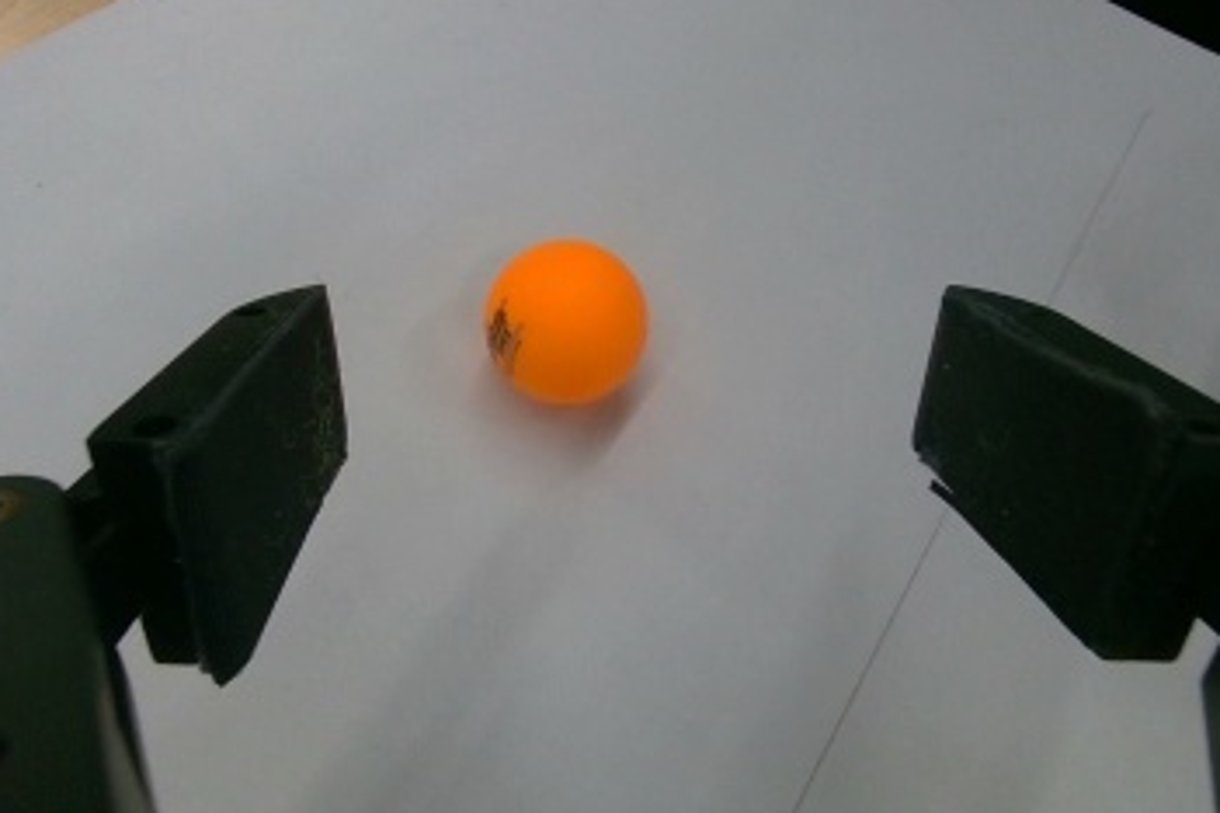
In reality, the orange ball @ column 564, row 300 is 1.5 in wide.
